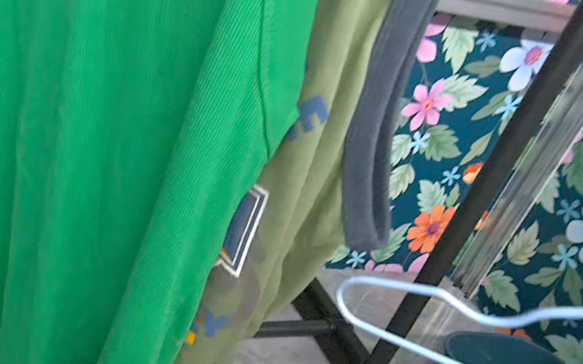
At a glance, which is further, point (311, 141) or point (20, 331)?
point (20, 331)

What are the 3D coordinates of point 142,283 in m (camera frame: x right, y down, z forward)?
(-0.084, 0.054, 0.268)

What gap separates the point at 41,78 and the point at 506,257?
831 millimetres

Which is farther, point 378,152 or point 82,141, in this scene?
point 378,152

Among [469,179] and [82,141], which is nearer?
[82,141]

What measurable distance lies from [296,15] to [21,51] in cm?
20.4

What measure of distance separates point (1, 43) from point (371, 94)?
0.822 feet

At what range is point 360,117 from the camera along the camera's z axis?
0.308 meters

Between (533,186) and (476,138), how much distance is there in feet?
0.414

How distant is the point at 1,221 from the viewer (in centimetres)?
36.5

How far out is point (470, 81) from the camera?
808 mm

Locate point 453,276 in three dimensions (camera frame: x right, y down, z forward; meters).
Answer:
(0.270, 0.164, 0.981)

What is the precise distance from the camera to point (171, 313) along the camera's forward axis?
28.6cm

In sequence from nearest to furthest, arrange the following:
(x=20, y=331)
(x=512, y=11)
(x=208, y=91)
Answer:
(x=208, y=91) → (x=20, y=331) → (x=512, y=11)

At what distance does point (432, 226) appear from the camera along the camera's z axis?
0.920 m

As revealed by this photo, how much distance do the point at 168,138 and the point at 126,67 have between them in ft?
0.153

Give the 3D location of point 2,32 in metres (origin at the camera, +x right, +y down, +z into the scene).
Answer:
(-0.202, -0.101, 0.325)

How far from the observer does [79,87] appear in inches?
11.27

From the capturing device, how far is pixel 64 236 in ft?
1.023

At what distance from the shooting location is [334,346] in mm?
659

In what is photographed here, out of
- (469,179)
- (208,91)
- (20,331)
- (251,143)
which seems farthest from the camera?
(469,179)

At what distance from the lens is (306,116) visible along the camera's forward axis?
0.968ft

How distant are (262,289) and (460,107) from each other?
1.816 feet
